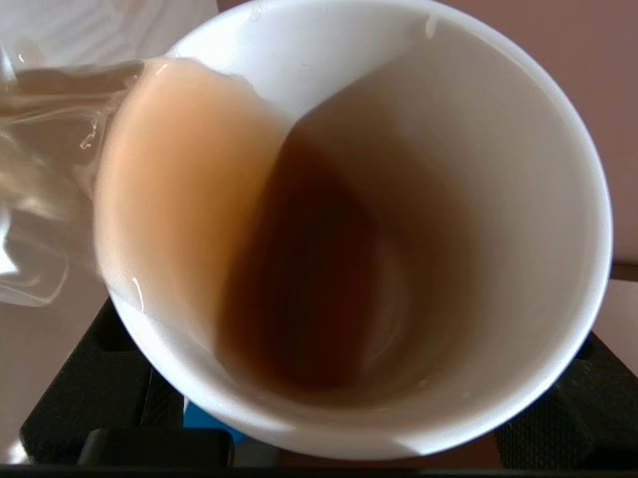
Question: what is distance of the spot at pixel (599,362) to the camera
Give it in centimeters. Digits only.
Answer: 7.9

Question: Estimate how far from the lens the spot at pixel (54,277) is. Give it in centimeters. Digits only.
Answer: 18.9

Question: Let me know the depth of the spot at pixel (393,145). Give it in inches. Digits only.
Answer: 4.1

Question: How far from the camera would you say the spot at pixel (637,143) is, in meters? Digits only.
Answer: 0.352

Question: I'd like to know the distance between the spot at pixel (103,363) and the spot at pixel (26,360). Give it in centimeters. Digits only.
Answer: 14.0

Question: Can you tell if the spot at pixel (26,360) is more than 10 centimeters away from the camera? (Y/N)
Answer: Y

